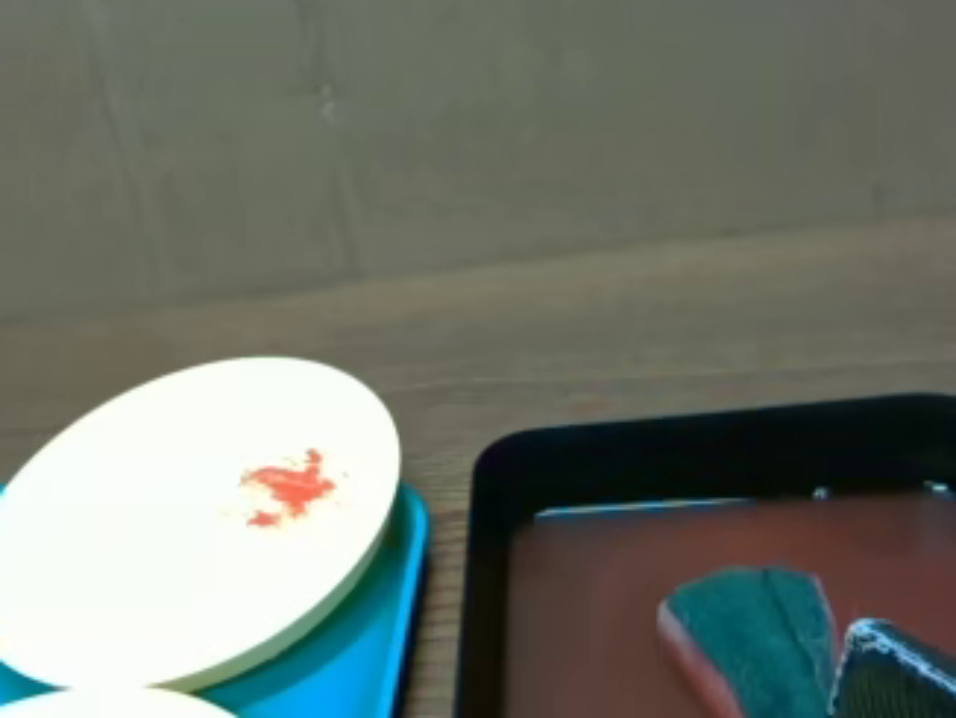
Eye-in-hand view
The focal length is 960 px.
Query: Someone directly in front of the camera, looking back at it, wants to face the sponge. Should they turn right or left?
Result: left
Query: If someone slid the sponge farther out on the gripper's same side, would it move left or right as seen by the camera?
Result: right
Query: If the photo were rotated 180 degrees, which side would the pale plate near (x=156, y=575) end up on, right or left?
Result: right
